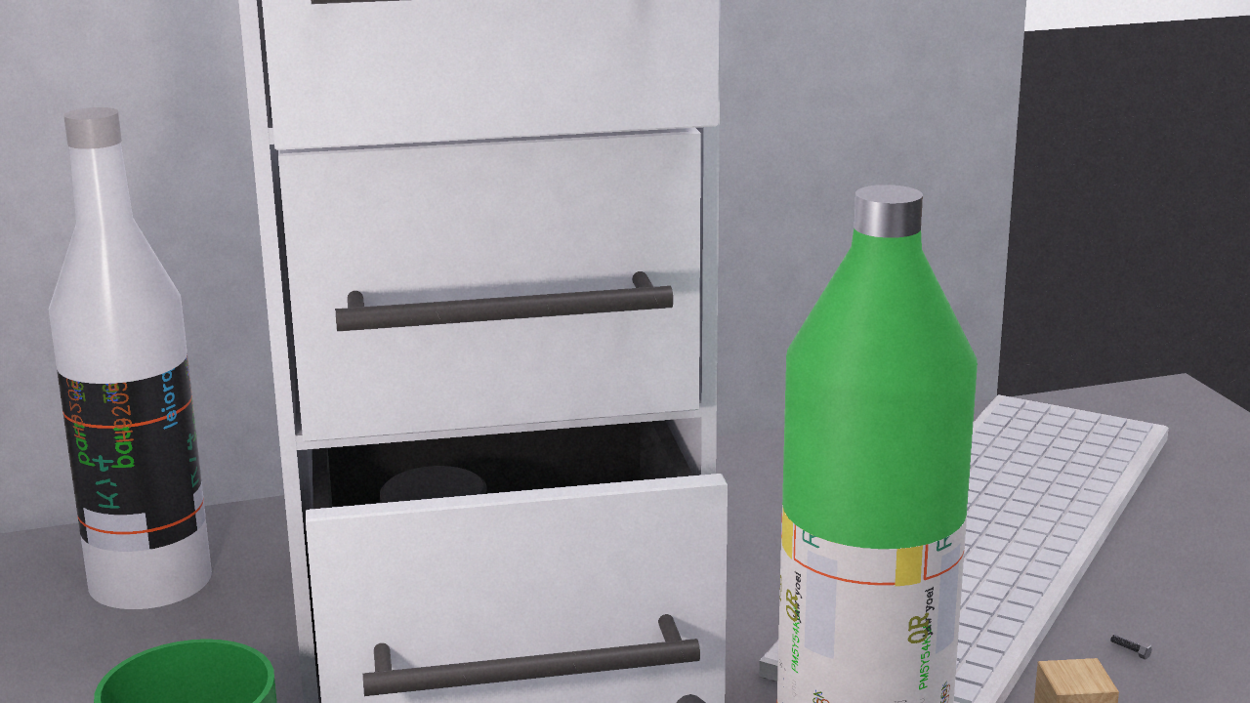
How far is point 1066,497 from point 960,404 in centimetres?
40.2

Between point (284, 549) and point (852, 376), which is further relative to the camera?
point (284, 549)

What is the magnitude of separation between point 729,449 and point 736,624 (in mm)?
251

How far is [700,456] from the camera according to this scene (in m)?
0.915

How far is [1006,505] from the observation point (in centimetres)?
113.0

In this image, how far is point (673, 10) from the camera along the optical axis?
774 millimetres

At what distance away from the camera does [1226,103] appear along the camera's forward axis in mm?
5005

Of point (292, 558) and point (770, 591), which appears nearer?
point (292, 558)

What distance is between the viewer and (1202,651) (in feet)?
3.226

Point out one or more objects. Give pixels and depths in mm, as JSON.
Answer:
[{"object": "bottle", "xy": [125, 390], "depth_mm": 990}]

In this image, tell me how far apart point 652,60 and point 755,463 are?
0.503m

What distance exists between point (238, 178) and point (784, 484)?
76.0 cm

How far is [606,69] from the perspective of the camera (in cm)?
77.9

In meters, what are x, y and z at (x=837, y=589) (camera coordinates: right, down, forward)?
(0.099, 0.111, 0.791)

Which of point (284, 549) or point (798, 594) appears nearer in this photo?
point (798, 594)

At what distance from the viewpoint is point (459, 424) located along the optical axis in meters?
0.869

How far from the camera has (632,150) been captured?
0.833 metres

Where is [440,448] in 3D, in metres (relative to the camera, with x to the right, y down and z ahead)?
(-0.108, 0.057, 0.999)
